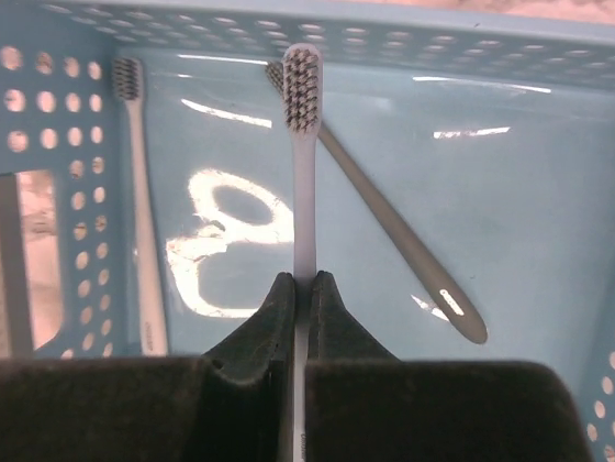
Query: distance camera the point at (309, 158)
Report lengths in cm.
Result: 11
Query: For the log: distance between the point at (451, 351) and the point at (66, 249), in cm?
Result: 21
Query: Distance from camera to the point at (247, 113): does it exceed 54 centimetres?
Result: no
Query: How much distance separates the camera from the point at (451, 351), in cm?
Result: 25
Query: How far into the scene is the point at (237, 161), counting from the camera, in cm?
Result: 23
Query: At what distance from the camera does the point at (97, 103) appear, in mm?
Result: 211
